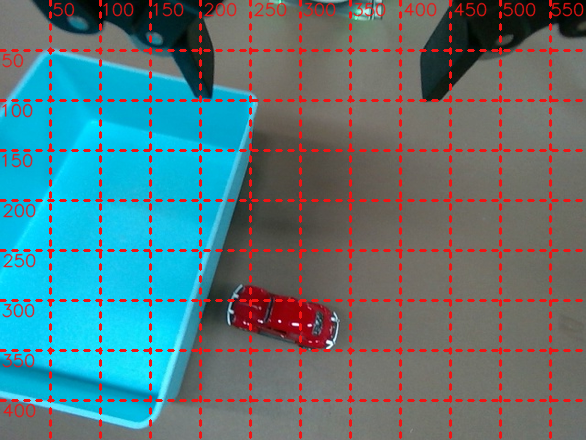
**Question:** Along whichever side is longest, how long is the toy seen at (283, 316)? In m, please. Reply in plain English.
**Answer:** Roughly 0.12 m.

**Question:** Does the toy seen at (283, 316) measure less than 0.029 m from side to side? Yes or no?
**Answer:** No

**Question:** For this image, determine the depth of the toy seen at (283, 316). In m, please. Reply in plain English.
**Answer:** I'd estimate 0.35 m.

